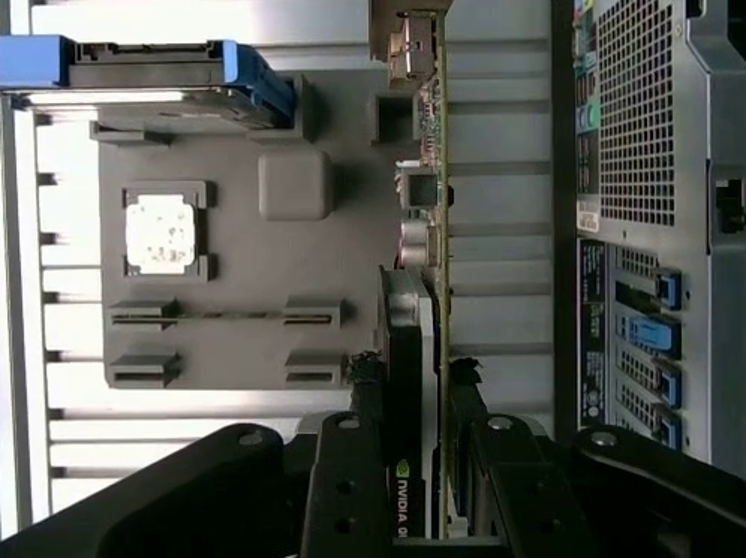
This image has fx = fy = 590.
the grey block at pixel (294, 175) camera range ... 241 millimeters.
the grey block at pixel (294, 175) span across ... 29 millimeters.
